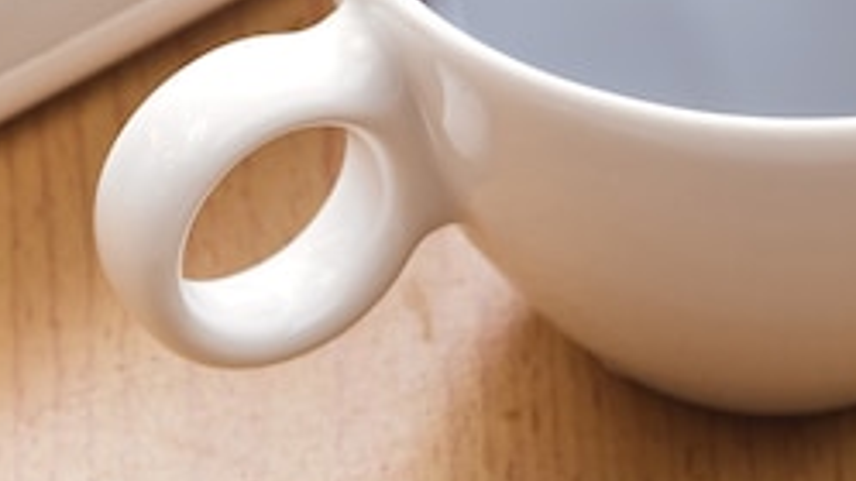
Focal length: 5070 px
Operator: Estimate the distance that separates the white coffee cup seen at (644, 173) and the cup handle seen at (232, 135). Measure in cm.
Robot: 3.8
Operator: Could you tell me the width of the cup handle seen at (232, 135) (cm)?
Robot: 3.3
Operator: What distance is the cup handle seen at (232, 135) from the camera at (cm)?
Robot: 46.4
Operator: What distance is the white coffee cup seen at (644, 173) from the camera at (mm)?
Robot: 455
